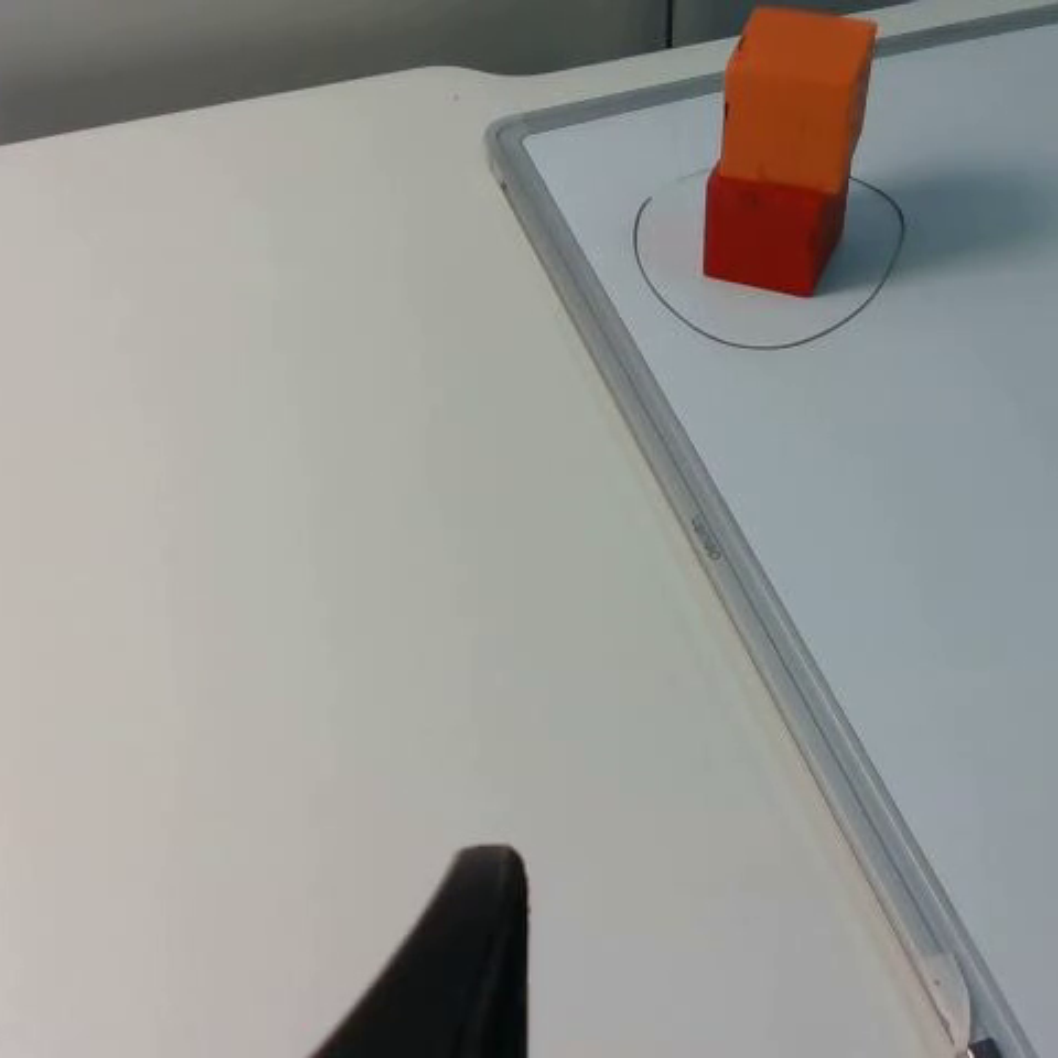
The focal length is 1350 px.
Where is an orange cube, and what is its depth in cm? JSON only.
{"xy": [796, 71], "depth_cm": 52.5}
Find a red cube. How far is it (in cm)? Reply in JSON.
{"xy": [772, 232], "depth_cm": 57.3}
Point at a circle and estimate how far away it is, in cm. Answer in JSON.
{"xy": [748, 318], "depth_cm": 58.9}
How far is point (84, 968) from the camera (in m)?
0.409
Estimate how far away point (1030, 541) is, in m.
0.502
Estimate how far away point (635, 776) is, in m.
0.447
